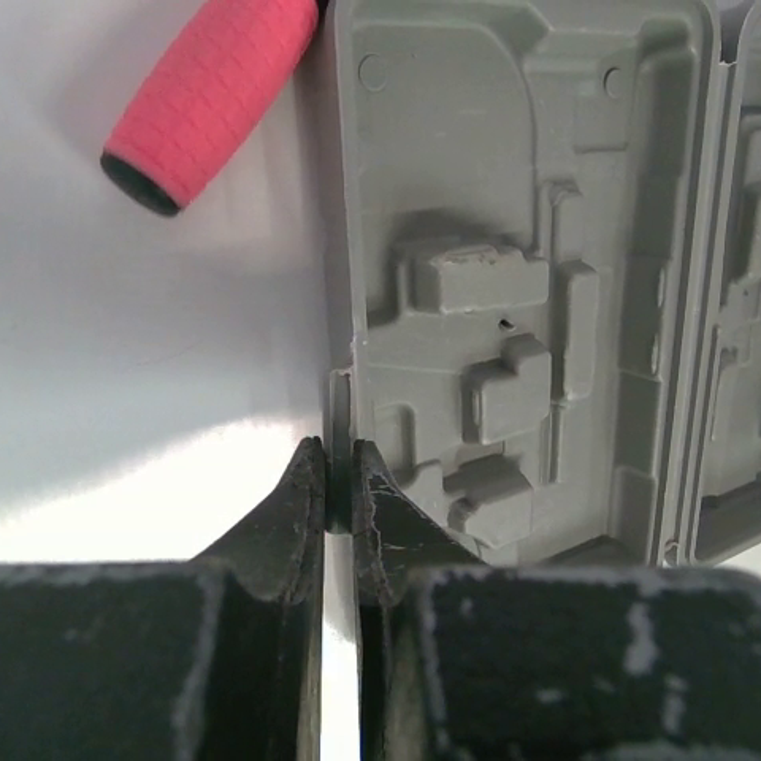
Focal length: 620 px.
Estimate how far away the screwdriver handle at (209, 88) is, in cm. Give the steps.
Actual size ≈ 2.2 cm
Edge pixels: (163, 55), (258, 123)
Size in the image = √((258 - 163)² + (123 - 55)²) = 117 px
Depth = focal length · actual size / size in the image = 620 · 2.2 / 117 = 11.7 cm
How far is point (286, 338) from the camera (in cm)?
16.3
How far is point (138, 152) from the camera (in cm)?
12.1
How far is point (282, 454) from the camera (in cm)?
17.2
